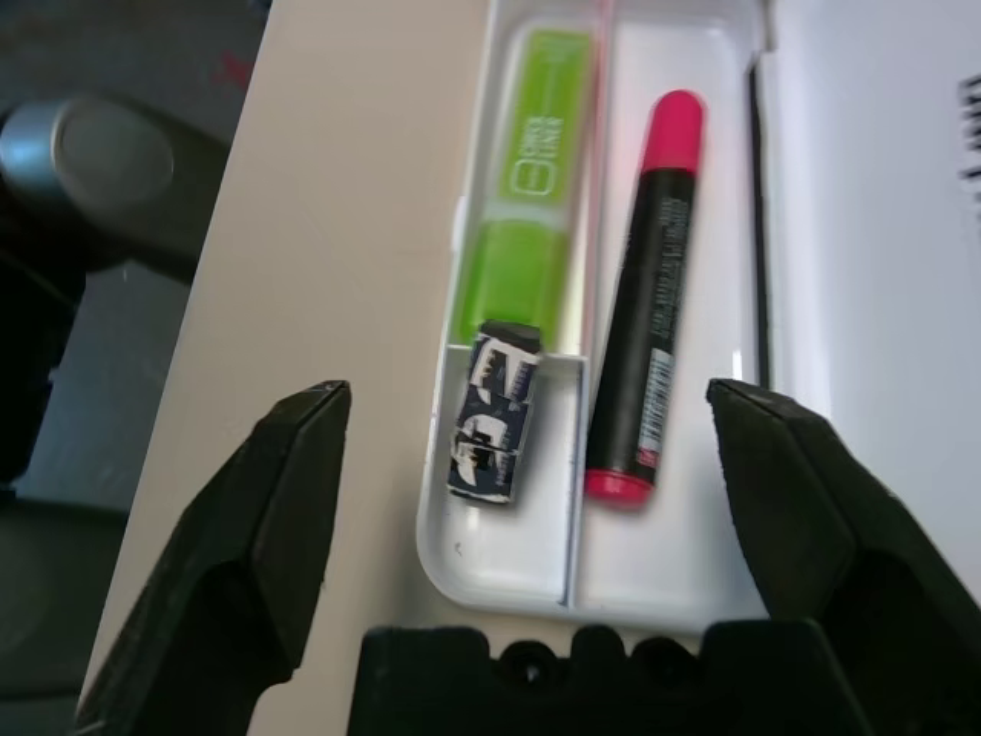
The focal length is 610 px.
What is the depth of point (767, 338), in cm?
15.4
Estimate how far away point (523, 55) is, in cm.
18.5
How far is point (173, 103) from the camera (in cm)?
102.7
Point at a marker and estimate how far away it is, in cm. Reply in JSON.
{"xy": [624, 443], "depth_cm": 13.8}
